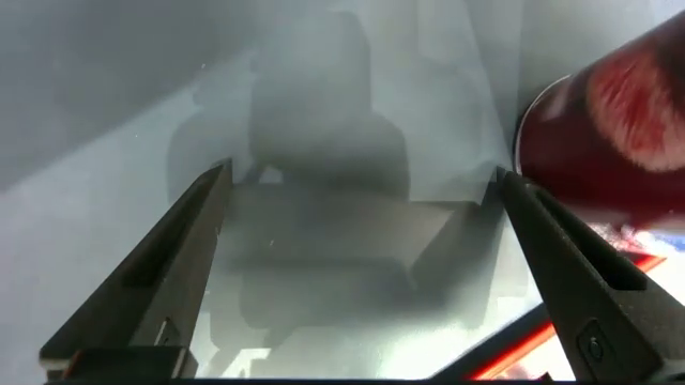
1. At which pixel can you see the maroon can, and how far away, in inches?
599,118, 3.8 inches
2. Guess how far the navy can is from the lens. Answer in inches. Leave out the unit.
not in frame
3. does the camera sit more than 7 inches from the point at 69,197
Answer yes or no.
no
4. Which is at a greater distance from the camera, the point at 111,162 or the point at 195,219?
point at 111,162
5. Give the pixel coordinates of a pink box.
no pink box in this image
